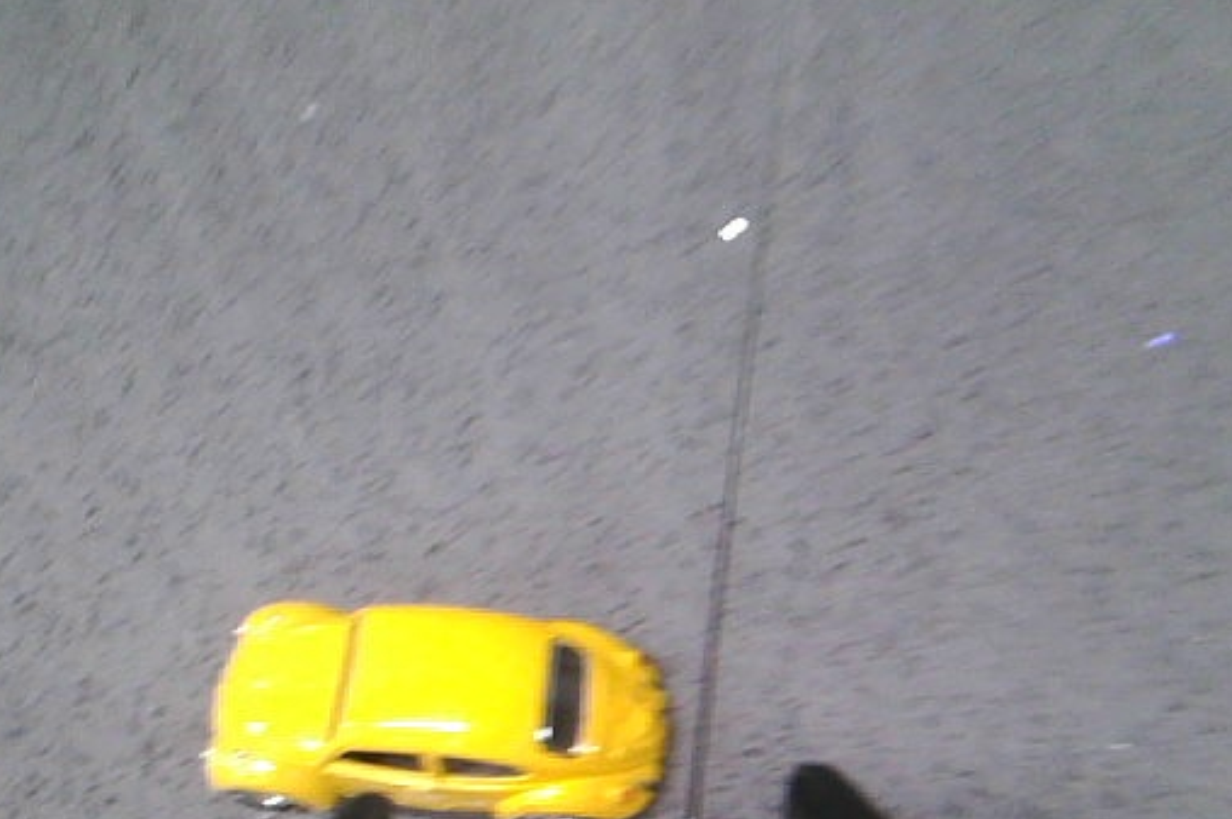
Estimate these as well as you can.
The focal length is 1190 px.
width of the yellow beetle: 4.5 cm
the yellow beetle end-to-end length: 10.6 cm
